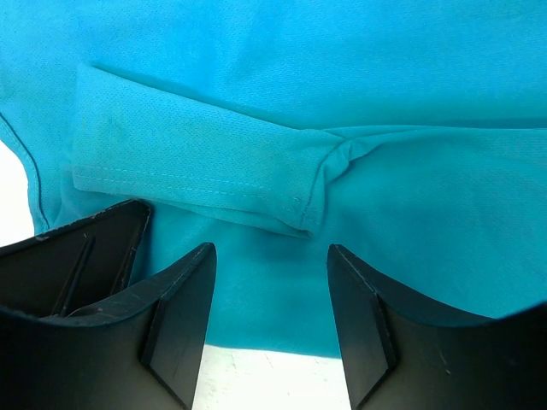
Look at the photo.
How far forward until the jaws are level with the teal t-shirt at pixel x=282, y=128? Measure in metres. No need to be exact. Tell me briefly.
0.06 m from the fingertips.
